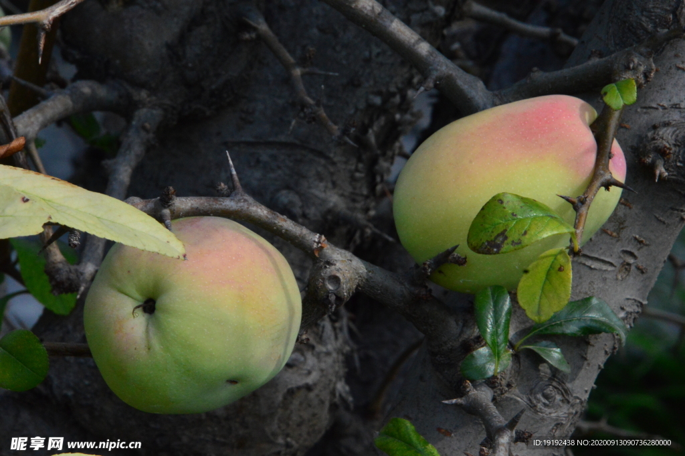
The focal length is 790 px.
Operator: How far does the thorn seen at (x=234, y=175) extend at its longest?
Robot: 1.4cm
Operator: Please estimate how far the green and pink fruit seen at (x=490, y=169) lies from the tree branch seen at (x=338, y=276).
Robot: 5.7cm
Operator: Estimate how far the green leaf seen at (x=582, y=321) lies from the thorn seen at (x=234, y=175) in the physical scene.
Robot: 12.5cm
